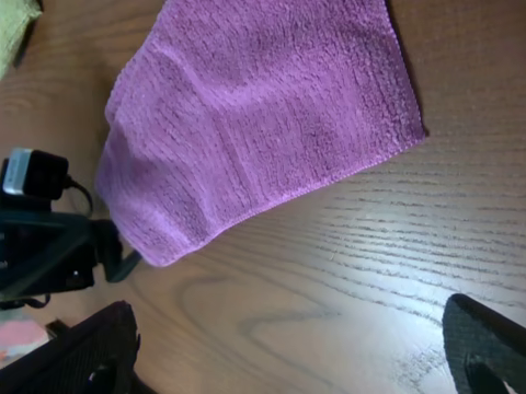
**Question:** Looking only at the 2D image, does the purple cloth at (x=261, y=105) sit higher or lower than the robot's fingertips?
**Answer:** Higher.

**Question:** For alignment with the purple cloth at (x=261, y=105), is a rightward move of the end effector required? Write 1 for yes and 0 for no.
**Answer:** 0

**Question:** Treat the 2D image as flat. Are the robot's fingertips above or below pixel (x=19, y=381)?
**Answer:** Above.

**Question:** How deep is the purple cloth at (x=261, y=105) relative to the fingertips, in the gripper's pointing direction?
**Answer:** Approximately 157 millimeters.

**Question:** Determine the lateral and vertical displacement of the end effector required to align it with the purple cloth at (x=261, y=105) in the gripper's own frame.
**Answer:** 14 millimeters to the left, 29 millimeters up.

